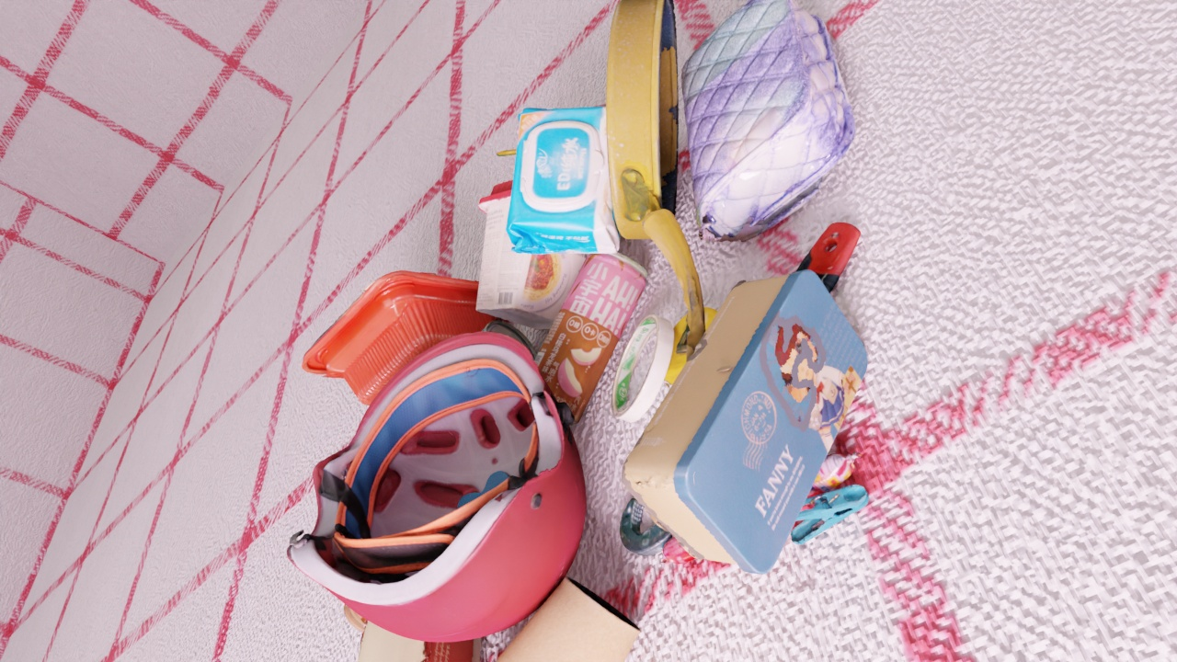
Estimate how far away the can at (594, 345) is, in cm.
72.3
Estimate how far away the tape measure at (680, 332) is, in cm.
63.0
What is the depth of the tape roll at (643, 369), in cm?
65.5
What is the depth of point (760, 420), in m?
0.456
